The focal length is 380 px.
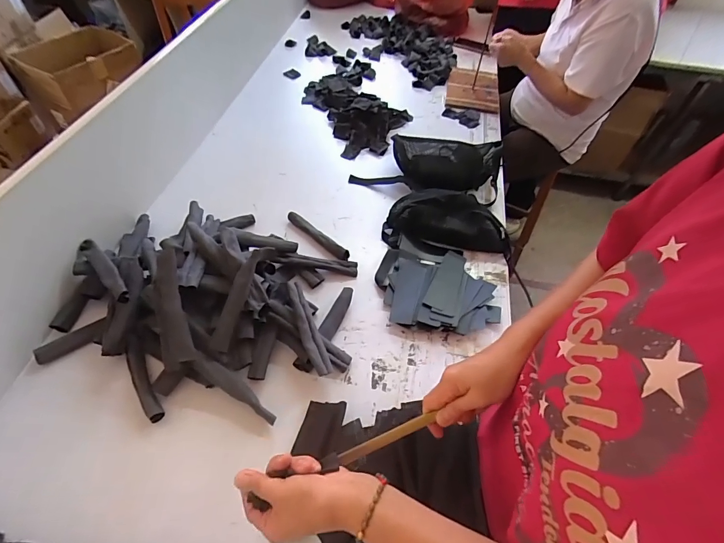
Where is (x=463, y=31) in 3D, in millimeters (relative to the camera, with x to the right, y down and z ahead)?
(448, -1064, 1681)

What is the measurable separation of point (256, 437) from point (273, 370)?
117 millimetres

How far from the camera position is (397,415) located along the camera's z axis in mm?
594

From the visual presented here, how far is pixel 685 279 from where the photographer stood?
248 millimetres

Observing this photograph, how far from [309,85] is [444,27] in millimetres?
719

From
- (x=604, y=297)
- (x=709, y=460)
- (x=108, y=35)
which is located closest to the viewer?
(x=709, y=460)

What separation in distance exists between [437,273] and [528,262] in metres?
1.189

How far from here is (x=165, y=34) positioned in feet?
5.611

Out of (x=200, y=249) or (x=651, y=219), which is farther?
(x=200, y=249)

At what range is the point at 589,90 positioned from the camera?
1063 mm

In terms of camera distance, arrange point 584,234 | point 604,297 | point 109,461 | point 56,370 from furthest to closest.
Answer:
point 584,234
point 56,370
point 109,461
point 604,297

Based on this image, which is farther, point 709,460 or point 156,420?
point 156,420

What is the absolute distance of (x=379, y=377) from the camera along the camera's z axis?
27.71 inches

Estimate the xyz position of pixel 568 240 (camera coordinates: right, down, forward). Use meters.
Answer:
(0.995, -0.148, 1.830)

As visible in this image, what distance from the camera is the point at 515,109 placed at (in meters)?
1.355

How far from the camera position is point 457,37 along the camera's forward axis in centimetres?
166.5

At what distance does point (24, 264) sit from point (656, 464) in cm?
87.7

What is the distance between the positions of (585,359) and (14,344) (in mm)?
850

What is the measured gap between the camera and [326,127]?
1.208 metres

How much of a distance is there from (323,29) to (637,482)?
187.9 cm

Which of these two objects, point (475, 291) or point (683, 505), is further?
point (475, 291)

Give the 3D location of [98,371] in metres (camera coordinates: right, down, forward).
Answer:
(-0.470, 0.179, 0.677)

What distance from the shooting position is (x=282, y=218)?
3.126 feet
